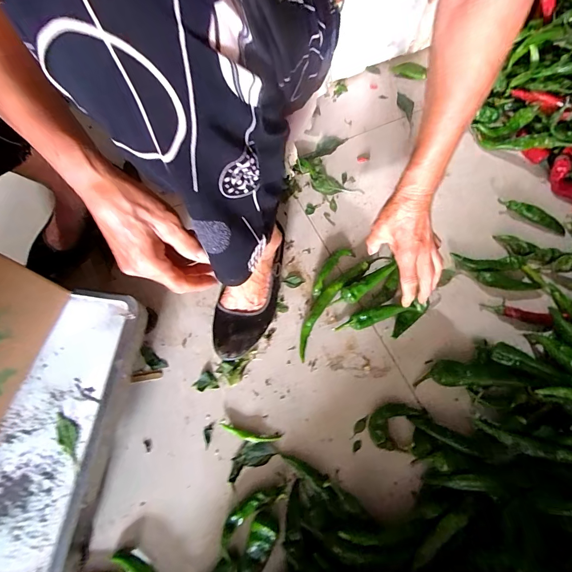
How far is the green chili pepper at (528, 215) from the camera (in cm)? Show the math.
Opposite edges: (499, 199), (565, 231)
Actual size ≈ 13.4 cm
Apparent size = sqrt((565 - 499)^2 + (231 - 199)^2) = 73 px
Focal length ≈ 330 px
Distance = focal length * actual size / apparent size = 330 * 13.4 / 73 = 60.6 cm
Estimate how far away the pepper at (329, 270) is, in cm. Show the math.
Opposite edges: (351, 248), (311, 293)
Actual size ≈ 10.1 cm
Apparent size = sqrt((351 - 311)^2 + (293 - 248)^2) = 60 px
Distance = focal length * actual size / apparent size = 330 * 10.1 / 60 = 55.5 cm
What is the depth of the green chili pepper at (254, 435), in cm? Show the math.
Opposite edges: (220, 426), (280, 438)
Actual size ≈ 8.9 cm
Apparent size = sqrt((280 - 220)^2 + (438 - 426)^2) = 61 px
Distance = focal length * actual size / apparent size = 330 * 8.9 / 61 = 48.1 cm
